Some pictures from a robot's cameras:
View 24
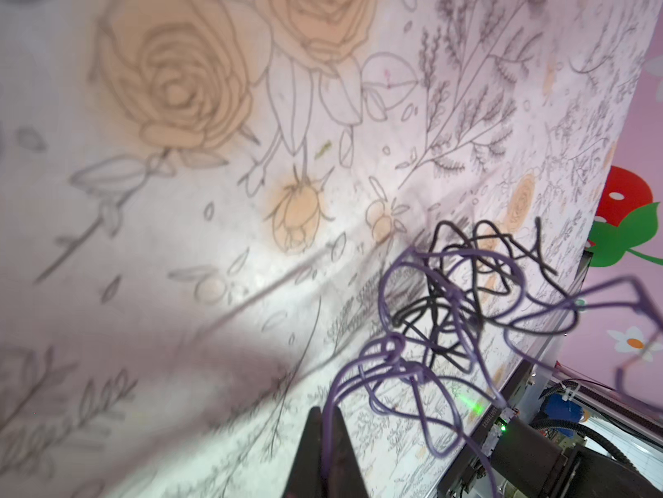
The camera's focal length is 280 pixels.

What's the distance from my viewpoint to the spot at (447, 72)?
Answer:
10.5 centimeters
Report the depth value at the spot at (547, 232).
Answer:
25.5 centimeters
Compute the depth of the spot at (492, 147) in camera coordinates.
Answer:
14.2 centimeters
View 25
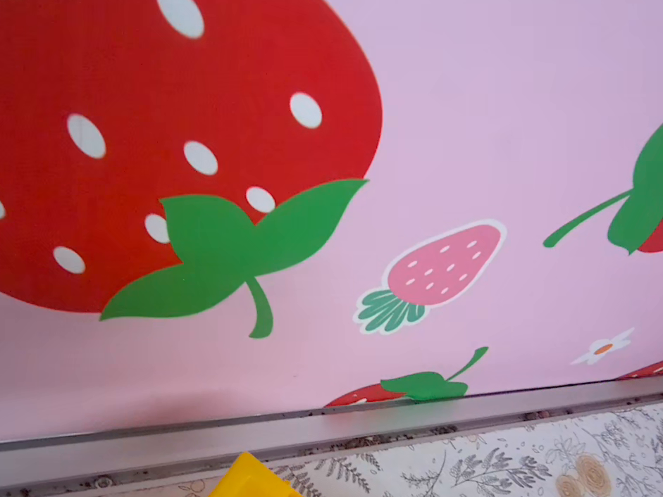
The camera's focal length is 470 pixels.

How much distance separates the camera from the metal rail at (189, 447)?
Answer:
31.0 centimeters
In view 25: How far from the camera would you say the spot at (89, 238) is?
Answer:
19.3 centimeters
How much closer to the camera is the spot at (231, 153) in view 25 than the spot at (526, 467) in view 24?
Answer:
10.5 centimeters
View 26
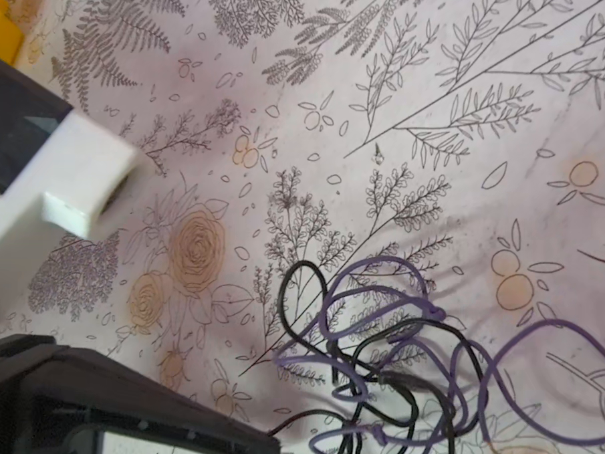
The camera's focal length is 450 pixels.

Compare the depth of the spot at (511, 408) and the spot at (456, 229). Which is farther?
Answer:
The spot at (456, 229)
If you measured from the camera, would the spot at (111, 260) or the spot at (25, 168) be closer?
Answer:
The spot at (25, 168)
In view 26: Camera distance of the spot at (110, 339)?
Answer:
27.1 centimeters
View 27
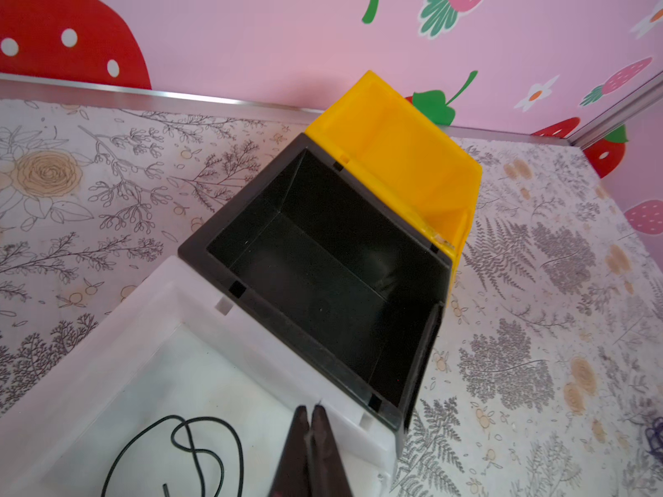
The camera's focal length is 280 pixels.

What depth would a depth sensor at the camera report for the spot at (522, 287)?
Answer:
36.9 centimeters
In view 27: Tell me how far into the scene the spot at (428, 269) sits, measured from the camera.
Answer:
21.6 centimeters
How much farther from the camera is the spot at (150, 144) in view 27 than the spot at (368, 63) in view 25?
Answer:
5.8 centimeters
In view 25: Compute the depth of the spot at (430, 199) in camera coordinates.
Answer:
23.3 centimeters
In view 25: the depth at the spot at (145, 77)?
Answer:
15.7 centimeters
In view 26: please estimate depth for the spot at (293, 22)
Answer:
22.4 centimeters
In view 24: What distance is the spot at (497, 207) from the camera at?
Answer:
16.8 centimeters
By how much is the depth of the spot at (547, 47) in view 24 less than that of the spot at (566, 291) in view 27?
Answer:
25.7 centimeters
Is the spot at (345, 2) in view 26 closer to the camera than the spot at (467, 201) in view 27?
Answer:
Yep
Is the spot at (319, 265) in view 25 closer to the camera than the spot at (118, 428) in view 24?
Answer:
Nope
